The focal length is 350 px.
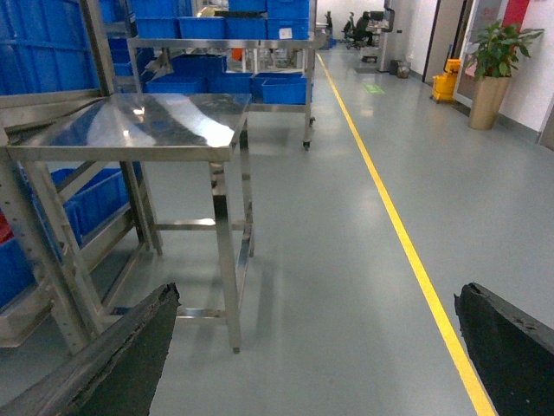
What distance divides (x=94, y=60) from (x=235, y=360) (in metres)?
1.203

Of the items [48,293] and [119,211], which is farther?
[119,211]

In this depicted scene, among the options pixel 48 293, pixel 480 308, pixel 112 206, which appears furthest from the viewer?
pixel 112 206

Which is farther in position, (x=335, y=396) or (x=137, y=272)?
(x=137, y=272)

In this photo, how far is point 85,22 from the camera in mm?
1214

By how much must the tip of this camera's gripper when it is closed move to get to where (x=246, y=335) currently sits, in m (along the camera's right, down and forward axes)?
(-0.145, 0.428, 1.210)

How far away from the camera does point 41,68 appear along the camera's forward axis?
42.69 inches

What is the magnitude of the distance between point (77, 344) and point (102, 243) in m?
0.397

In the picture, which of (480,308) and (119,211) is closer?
(480,308)

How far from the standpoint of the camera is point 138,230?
1.670 meters

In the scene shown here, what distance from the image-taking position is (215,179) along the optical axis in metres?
0.877

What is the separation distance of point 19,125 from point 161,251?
0.946 meters

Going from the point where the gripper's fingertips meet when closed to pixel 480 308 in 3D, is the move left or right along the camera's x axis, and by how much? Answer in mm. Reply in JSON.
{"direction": "right", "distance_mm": 43}

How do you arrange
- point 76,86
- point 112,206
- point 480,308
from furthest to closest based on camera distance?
point 112,206 > point 76,86 > point 480,308

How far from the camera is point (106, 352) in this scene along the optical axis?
0.071m

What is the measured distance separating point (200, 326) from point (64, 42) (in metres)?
1.117

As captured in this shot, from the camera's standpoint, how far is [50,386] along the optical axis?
63mm

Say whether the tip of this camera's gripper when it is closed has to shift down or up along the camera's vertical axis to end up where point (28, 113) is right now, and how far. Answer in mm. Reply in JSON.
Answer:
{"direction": "up", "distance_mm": 296}

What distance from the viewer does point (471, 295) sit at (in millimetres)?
95

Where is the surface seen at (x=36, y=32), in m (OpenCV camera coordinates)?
(-0.749, -0.563, 1.061)

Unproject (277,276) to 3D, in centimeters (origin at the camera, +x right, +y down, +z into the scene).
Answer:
(-2.3, 27.7, 161.1)

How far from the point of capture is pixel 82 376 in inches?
2.55

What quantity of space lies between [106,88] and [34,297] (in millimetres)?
794

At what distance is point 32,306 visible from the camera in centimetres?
99.7

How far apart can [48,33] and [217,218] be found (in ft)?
2.773

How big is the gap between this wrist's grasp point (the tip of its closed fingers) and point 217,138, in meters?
0.836

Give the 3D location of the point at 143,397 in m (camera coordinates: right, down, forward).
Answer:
(-0.033, 0.043, 0.082)
